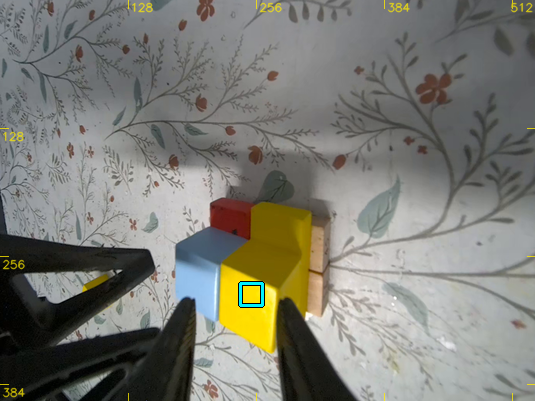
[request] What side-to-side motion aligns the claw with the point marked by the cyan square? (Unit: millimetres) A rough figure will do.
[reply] right by 8 mm
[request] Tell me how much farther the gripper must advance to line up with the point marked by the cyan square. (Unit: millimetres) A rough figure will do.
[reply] ~15 mm
